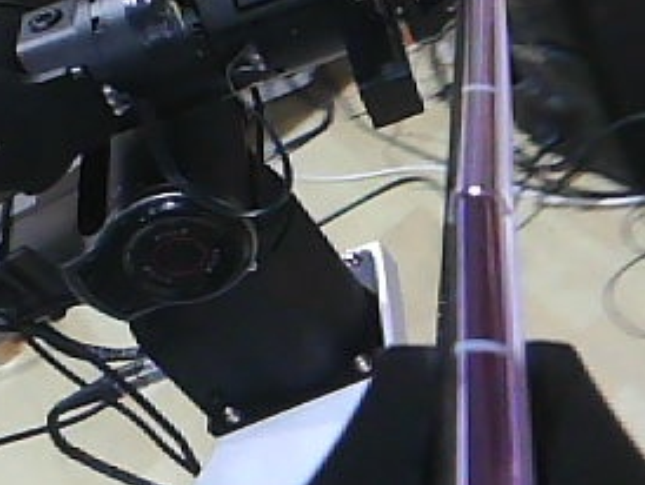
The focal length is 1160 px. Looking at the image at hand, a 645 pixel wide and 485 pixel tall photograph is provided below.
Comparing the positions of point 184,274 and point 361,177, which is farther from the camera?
point 361,177

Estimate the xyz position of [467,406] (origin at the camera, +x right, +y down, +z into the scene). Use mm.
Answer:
(12, 14, 99)

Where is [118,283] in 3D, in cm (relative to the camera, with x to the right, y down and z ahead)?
(-8.3, 1.6, 50.2)

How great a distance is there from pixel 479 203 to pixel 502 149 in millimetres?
18

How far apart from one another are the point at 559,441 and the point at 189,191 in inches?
15.21

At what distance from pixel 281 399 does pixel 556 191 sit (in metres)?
1.08

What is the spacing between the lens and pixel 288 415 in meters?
0.62

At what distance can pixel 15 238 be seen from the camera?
574mm

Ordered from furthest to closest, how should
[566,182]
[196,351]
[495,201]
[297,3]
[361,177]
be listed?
1. [361,177]
2. [566,182]
3. [196,351]
4. [297,3]
5. [495,201]

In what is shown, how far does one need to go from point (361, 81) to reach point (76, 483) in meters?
1.39

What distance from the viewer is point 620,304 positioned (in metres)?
1.46

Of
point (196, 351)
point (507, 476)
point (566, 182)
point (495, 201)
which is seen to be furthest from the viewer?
point (566, 182)

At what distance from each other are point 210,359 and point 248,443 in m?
0.06

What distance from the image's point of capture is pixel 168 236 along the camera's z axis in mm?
479

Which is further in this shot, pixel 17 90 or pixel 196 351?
pixel 196 351

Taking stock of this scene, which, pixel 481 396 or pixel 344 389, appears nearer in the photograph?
pixel 481 396

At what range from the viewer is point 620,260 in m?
1.51

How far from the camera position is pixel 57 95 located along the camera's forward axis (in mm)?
445

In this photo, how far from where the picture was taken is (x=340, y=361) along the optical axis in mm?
625

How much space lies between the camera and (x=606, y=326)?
4.774 ft

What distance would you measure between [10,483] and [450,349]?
70.70 inches

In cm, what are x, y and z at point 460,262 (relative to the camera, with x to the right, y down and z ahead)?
(1.4, 0.2, 11.8)

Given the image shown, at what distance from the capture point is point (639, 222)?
1.53 meters
